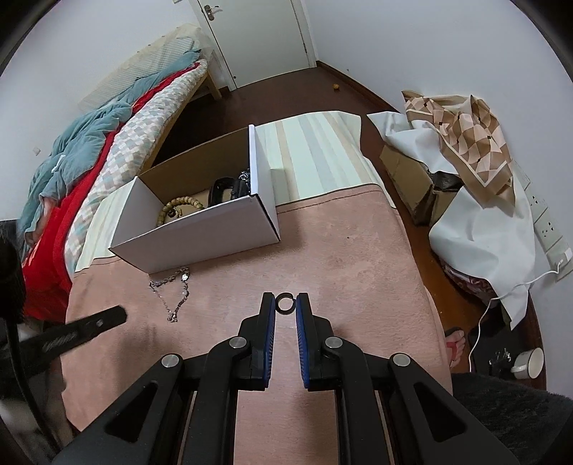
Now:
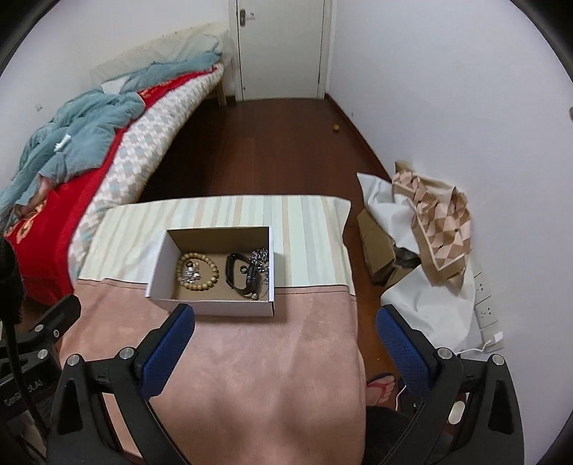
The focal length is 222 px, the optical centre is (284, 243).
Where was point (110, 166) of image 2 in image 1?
[103, 164]
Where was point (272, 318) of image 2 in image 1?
[278, 244]
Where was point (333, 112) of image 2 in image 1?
[329, 75]
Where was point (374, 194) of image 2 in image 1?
[390, 126]
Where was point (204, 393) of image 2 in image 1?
hidden
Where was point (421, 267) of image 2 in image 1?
[464, 188]
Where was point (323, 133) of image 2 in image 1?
[324, 94]
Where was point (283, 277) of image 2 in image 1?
[286, 192]
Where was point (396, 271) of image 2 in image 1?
[438, 199]
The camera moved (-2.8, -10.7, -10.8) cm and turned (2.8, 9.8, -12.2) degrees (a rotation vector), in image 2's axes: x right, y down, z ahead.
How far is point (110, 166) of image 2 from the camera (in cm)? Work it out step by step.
Match in image 1: (103, 164)
Lens distortion: too large to triangulate
Depth ≈ 51.7 cm
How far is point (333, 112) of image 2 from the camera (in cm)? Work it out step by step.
Match in image 1: (329, 75)
Lens distortion: too large to triangulate
Depth ≈ 178.6 cm
